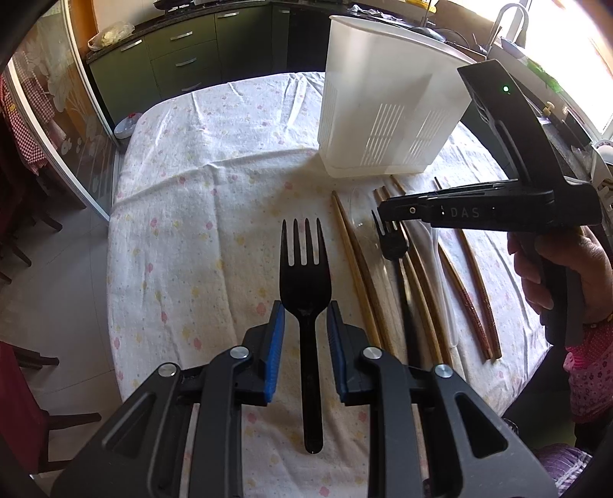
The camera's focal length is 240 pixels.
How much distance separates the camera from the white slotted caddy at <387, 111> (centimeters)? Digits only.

16.1

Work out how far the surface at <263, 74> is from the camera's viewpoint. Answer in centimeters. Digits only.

145.4

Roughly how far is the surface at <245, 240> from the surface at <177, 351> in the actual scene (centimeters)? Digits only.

11.0

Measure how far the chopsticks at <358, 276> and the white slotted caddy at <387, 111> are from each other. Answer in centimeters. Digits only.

14.1

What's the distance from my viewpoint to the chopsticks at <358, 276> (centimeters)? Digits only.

19.1

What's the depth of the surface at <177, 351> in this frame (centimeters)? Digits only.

15.4

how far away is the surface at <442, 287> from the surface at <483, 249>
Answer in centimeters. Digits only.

9.2

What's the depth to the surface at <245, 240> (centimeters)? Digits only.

19.9

